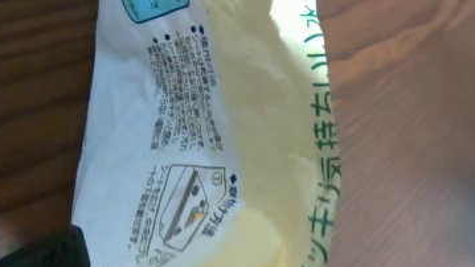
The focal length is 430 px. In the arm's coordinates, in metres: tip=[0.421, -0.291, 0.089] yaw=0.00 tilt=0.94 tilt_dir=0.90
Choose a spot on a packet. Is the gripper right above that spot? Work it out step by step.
Packet: at (207, 192)
Where the gripper would land: (287, 251)
Error right in the picture ≈ -0.007 m
Error up in the picture ≈ 0.013 m
Picture right, in the arm's axes = (cos(yaw), sin(yaw)) = (cos(0.00), sin(0.00)) = (1.000, 0.000)
Picture up, in the arm's axes = (-sin(yaw), cos(yaw)) = (0.000, 1.000)
Move = error right × picture right + error up × picture up = -0.007 × (1.000, 0.000) + 0.013 × (0.000, 1.000) = (-0.007, 0.013) m
Target = tip + move = (0.421, -0.291) + (-0.007, 0.013) = (0.414, -0.278) m
Distance to move = √((-0.007)² + 0.013²) = 0.015 m
Lined up (within 0.02 m)? 0.015 < 0.02, so yes
